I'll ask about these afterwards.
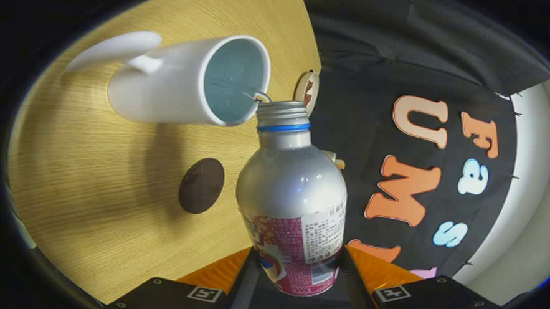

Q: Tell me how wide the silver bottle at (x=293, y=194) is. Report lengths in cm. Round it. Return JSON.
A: {"result_cm": 6}
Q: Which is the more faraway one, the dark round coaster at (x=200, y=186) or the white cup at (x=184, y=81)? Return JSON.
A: {"result": "dark round coaster"}
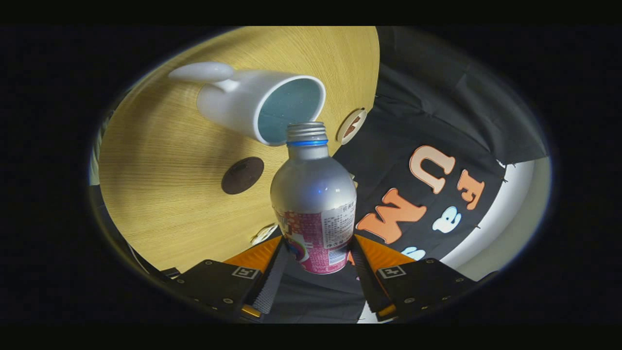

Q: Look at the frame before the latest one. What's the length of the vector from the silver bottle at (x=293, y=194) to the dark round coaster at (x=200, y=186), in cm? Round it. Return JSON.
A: {"result_cm": 22}
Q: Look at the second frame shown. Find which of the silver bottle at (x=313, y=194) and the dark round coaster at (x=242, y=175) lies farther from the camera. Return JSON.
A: {"result": "dark round coaster"}
